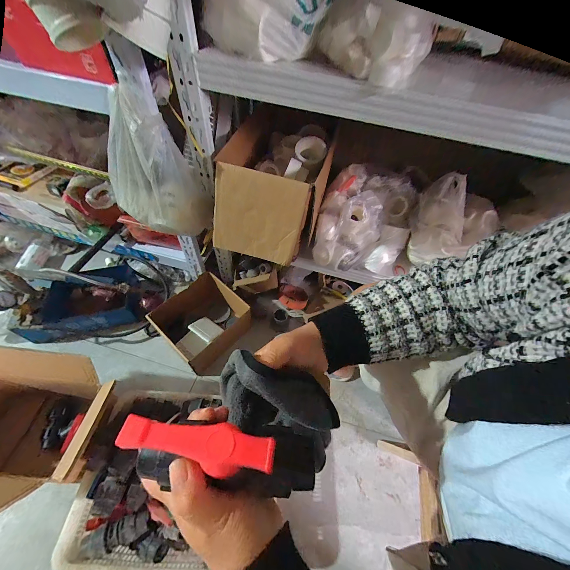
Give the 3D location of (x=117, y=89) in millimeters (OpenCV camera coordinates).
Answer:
(-296, -345, 435)

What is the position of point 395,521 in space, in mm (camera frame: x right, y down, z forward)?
(267, 573, 597)

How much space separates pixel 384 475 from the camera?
0.655 meters

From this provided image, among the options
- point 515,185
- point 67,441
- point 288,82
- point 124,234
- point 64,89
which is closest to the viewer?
point 288,82

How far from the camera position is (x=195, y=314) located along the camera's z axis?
32.93 inches

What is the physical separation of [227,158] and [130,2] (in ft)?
1.408

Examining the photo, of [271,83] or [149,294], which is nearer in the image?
[271,83]

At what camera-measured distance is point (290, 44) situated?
0.396m

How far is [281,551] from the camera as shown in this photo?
211mm

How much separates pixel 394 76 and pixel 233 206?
36.6 centimetres

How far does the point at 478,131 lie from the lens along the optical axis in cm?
40.0

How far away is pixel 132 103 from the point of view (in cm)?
43.6

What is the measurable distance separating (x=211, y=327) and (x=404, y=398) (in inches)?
23.79

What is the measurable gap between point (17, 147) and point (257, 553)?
1.275 meters

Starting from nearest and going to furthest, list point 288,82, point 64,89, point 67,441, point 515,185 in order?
point 288,82 < point 64,89 < point 67,441 < point 515,185

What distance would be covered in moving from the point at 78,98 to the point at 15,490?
2.308 feet

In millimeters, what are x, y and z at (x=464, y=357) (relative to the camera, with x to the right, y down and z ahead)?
(247, 99, 337)

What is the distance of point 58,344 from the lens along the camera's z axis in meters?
0.779

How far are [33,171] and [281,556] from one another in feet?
4.100

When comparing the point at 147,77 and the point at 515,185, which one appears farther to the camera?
the point at 515,185

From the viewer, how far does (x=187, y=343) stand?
765 mm

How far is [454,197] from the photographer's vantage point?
25.26 inches

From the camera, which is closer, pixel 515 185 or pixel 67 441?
pixel 67 441
